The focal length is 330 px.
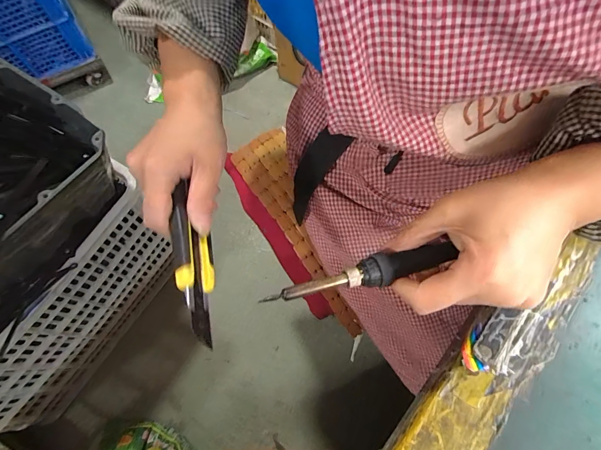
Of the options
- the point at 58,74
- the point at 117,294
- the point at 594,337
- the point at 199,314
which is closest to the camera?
the point at 199,314

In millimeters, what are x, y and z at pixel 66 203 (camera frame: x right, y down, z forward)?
(-377, -35, 536)

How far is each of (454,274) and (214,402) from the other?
0.84 meters

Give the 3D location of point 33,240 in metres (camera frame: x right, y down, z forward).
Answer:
(-0.416, 0.024, 0.517)

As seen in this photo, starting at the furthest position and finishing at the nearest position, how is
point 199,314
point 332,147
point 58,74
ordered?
point 58,74 → point 332,147 → point 199,314

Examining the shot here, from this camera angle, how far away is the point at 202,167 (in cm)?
25.6

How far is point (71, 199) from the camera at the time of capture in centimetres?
53.9

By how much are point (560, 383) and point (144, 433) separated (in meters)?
0.84

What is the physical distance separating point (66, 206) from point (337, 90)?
52.7 cm

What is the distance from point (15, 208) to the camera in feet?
1.58

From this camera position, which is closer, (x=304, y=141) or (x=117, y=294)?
(x=304, y=141)

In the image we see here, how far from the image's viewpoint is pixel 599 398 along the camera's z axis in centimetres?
23.5

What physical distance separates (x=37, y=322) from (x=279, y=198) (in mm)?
492

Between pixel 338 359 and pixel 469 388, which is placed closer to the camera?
pixel 469 388

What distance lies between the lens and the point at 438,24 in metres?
0.17

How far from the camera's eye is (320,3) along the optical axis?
16.6 centimetres

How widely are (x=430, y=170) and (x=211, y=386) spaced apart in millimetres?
798

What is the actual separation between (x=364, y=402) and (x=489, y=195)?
0.85 meters

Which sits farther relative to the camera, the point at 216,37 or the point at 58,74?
the point at 58,74

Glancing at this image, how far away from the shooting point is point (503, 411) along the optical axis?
0.23 m

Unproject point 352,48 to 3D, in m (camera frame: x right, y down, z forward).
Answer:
(0.028, -0.094, 0.177)

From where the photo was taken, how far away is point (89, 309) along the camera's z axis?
0.70m

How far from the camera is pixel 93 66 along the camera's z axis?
1.26 metres
